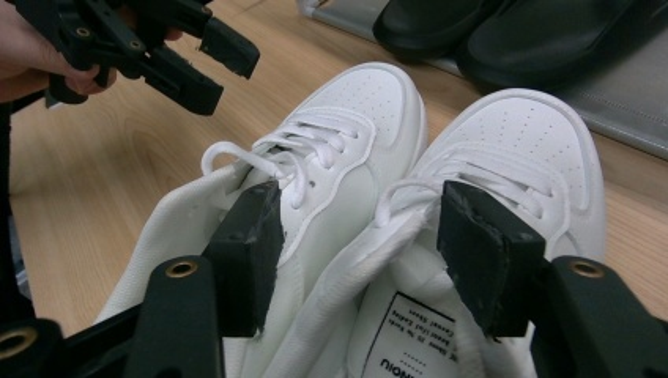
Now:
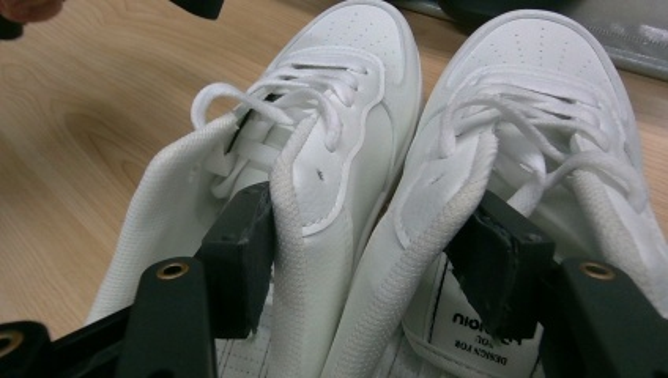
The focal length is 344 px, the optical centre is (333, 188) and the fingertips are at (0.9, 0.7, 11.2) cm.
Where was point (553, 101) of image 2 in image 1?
[508, 185]
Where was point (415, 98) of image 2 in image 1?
[408, 157]
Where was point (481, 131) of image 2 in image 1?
[418, 208]
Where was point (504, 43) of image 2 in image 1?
[492, 120]
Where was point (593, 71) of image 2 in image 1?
[567, 157]
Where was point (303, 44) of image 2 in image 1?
[316, 102]
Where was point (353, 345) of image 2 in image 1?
[287, 354]
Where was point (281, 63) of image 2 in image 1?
[291, 119]
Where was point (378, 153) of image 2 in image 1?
[352, 208]
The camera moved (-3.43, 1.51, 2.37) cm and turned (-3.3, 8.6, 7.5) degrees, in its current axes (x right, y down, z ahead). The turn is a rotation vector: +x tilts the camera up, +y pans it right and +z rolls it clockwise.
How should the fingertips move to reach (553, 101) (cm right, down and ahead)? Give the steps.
In image 1: (508, 185)
Lens distortion: small
Without the rotation = (508, 185) rotated by (3.3, -8.6, -7.5) degrees = (445, 148)
Disparity in x = 445 - 553 = -108 px
Pixels from centre = 445 - 333 = 112 px
Depth = (focal length · move right - pixels from centre · move ahead) / disparity = (344 · (-3.43) - 112 · 2.37) / (-108) = (-1179.92 - 265.44) / (-108) = -1445.36 / (-108) = 13.4 cm
Right of the camera = (x - centre x) · depth / focal length = (553 - 333) · 13.4 / 344 = 8.6 cm
Down from the camera = (y - centre y) · depth / focal length = (101 - 188) · 13.4 / 344 = -3.4 cm
From the fingertips = (right, down, depth) - fingertips = (8.6, -3.4, 13.4) - (0.9, 0.7, 11.2) = (7.7, -4.1, 2.2) cm
Between the fingers? no
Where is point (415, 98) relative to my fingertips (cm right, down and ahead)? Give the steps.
In image 1: (408, 157)
Lens distortion: small
Without the rotation = (408, 157) rotated by (3.3, -8.6, -7.5) degrees = (350, 132)
Disparity in x = 350 - 415 = -65 px
Pixels from centre = 350 - 333 = 17 px
Depth = (focal length · move right - pixels from centre · move ahead) / disparity = (344 · (-3.43) - 17 · 2.37) / (-65) = (-1179.92 - 40.29) / (-65) = -1220.21 / (-65) = 18.8 cm
Right of the camera = (x - centre x) · depth / focal length = (415 - 333) · 18.8 / 344 = 4.5 cm
Down from the camera = (y - centre y) · depth / focal length = (98 - 188) · 18.8 / 344 = -4.9 cm
From the fingertips = (right, down, depth) - fingertips = (4.5, -4.9, 18.8) - (0.9, 0.7, 11.2) = (3.6, -5.6, 7.6) cm
Between the fingers? no
